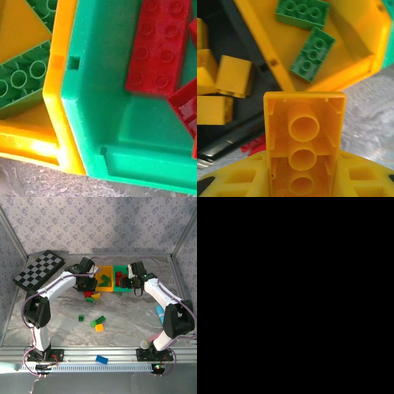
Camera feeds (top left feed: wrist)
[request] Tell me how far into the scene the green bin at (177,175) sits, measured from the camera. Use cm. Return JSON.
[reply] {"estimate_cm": 17.0}
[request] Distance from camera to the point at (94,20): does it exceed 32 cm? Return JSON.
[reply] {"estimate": false}
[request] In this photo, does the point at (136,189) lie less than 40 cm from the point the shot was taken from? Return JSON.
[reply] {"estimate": true}
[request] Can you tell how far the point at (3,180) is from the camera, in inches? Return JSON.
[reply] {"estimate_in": 10.2}
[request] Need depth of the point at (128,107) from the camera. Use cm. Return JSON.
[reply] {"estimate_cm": 22.0}
